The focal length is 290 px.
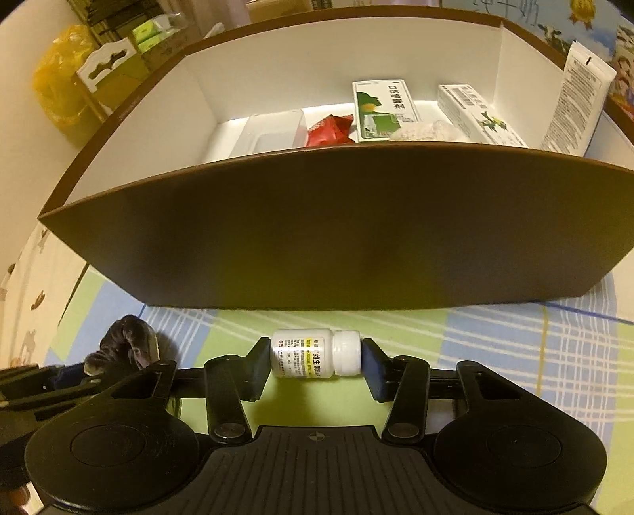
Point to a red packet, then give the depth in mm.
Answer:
(331, 131), 237 mm

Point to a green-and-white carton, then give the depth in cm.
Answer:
(384, 109), 22.9 cm

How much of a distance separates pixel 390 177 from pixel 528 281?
113 millimetres

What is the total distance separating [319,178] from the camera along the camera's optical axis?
0.088 meters

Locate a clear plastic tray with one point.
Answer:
(274, 131)

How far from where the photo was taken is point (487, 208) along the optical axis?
9.1 cm

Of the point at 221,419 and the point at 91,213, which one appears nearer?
the point at 221,419

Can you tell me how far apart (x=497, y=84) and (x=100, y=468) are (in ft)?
1.305

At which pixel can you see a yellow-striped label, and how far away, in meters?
(313,357), 0.129 meters

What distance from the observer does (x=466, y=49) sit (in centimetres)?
20.9

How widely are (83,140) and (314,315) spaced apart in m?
1.558

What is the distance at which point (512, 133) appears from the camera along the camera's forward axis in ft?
0.650

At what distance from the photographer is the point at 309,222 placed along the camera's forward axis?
10.8cm

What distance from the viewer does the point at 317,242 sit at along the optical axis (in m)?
0.119

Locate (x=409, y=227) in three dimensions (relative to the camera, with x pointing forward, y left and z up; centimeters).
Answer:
(10.6, -3.4, 1.8)

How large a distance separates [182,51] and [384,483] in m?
0.369

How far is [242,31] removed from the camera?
0.218m

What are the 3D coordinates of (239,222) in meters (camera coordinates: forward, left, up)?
(0.111, 0.030, 0.020)

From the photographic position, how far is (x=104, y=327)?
211 millimetres

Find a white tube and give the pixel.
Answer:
(577, 103)

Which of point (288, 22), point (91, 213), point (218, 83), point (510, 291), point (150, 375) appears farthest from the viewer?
point (218, 83)

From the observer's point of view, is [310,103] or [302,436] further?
[310,103]
